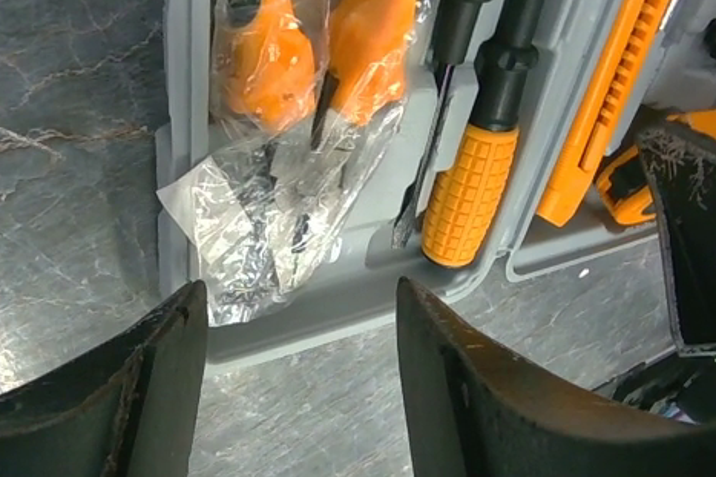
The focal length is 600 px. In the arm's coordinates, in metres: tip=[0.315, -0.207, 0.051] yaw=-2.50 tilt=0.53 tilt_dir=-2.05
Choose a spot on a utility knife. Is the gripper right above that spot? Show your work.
Utility knife: pixel (623, 78)
Going straight down, the gripper lands at: (271, 258)
Error right in the image: about 0.127 m
Error up in the image: about 0.025 m
Image right, in the arm's axes = (cos(yaw), sin(yaw)) = (cos(-2.50), sin(-2.50)) = (-0.801, -0.598)
Image up, in the arm's axes = (-sin(yaw), cos(yaw)) = (0.598, -0.801)
Move = error right * image right + error up * image up = 0.127 * (-0.801, -0.598) + 0.025 * (0.598, -0.801) = (-0.087, -0.096) m
Target = tip + move = (0.315, -0.207) + (-0.087, -0.096) = (0.228, -0.303) m
Length of the move = sqrt((-0.087)^2 + (-0.096)^2) = 0.130 m
Lined up (within 0.02 m)? 0.130 >= 0.02, so no
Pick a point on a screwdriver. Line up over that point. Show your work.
Screwdriver: pixel (483, 140)
Going straight down, the gripper lands at: (271, 258)
Error right in the image: about 0.070 m
Error up in the image: about 0.017 m
Image right, in the arm's axes = (cos(yaw), sin(yaw)) = (cos(-2.50), sin(-2.50)) = (-0.801, -0.598)
Image up, in the arm's axes = (-sin(yaw), cos(yaw)) = (0.598, -0.801)
Move = error right * image right + error up * image up = 0.070 * (-0.801, -0.598) + 0.017 * (0.598, -0.801) = (-0.046, -0.055) m
Target = tip + move = (0.315, -0.207) + (-0.046, -0.055) = (0.269, -0.262) m
Length of the move = sqrt((-0.046)^2 + (-0.055)^2) = 0.072 m
Already lined up (within 0.02 m)? 0.072 >= 0.02, so no
